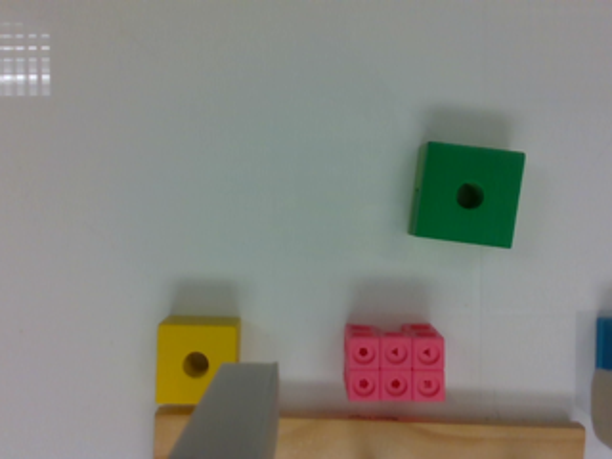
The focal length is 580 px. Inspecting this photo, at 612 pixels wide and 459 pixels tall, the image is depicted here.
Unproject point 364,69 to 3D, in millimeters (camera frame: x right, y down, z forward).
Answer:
(37, -103, 381)

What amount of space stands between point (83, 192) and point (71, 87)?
0.068m

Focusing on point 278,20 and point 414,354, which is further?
point 278,20

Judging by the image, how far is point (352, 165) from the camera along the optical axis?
38.2 centimetres

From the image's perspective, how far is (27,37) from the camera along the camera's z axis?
38.3 cm

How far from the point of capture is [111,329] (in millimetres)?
386

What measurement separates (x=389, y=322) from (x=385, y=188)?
0.088 m

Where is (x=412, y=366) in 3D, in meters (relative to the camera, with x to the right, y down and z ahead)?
(0.062, 0.081, 0.348)

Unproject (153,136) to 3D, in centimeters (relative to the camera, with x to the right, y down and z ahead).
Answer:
(-10.0, -6.0, 38.2)

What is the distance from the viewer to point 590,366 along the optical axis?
385 mm

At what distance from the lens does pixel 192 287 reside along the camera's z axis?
38.5 cm

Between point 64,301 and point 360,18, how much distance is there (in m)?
0.266

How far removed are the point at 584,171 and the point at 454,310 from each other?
12.2 centimetres

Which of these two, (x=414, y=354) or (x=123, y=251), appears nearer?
(x=414, y=354)

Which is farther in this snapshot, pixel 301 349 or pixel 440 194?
pixel 301 349

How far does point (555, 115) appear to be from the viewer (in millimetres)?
380

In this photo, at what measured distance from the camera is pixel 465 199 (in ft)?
1.202

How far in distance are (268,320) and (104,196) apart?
134 millimetres

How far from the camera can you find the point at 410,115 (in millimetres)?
381

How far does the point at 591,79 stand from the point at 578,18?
4.0 cm

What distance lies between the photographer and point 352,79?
0.381m
